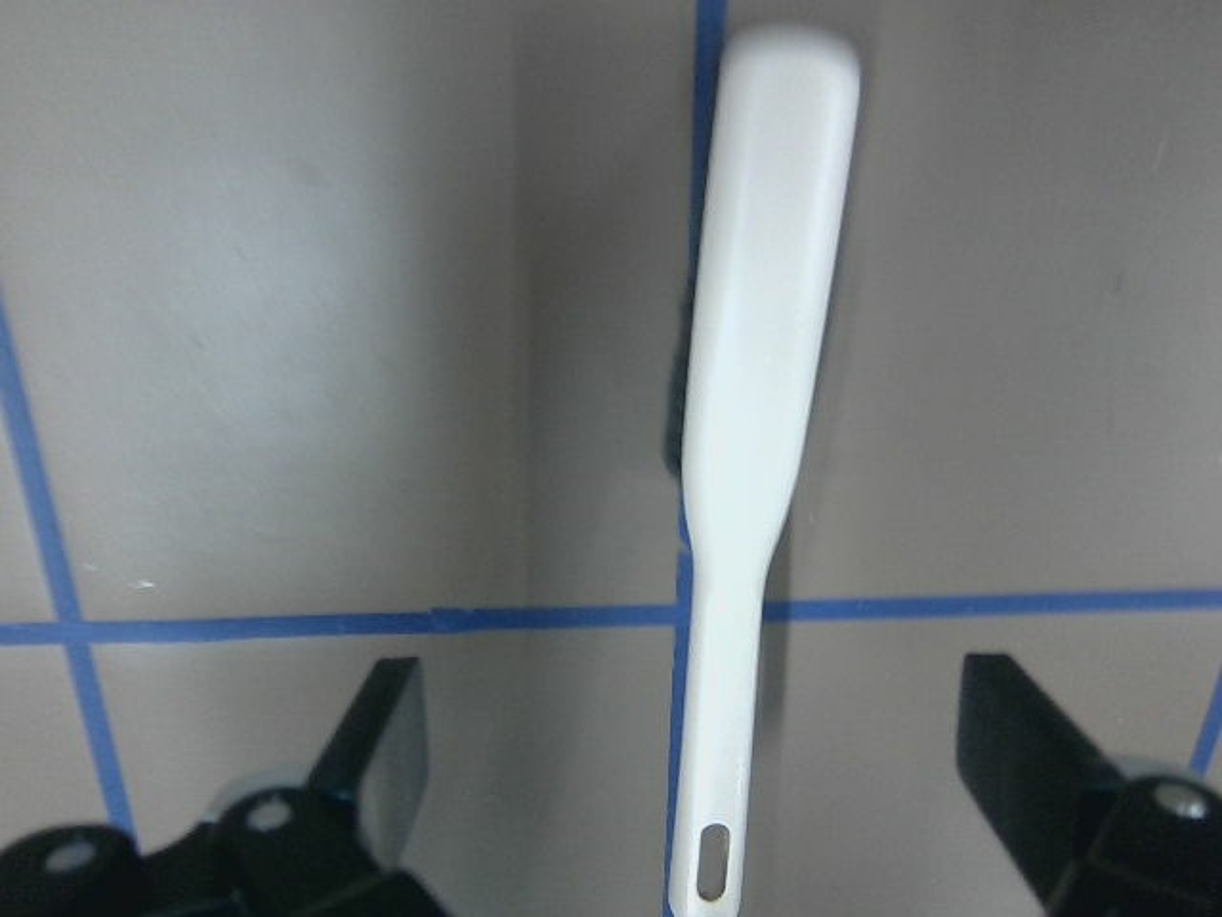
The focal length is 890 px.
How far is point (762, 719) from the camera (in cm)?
38.8
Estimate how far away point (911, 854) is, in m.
0.423
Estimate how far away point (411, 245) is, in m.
0.306
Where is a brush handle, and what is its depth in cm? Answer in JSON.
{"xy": [787, 94], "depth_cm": 24.5}
